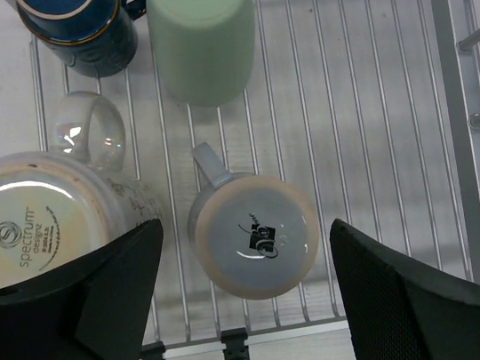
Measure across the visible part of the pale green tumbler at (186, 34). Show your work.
True span ≈ 6.4 cm
Opposite edges: (149, 34), (254, 34)
Span in pixels = 254 − 149 = 105 px
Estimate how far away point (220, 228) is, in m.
0.186
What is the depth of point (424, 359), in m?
0.070
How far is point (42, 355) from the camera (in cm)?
6.5
